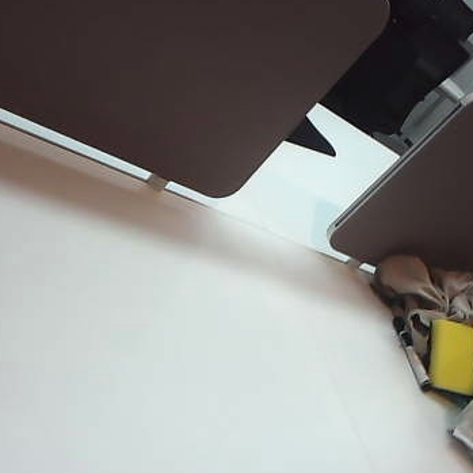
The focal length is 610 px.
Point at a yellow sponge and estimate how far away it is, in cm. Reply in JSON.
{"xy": [453, 339], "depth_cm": 92.5}
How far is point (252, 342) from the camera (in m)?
0.690
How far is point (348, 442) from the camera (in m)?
0.686
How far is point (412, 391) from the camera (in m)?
0.879
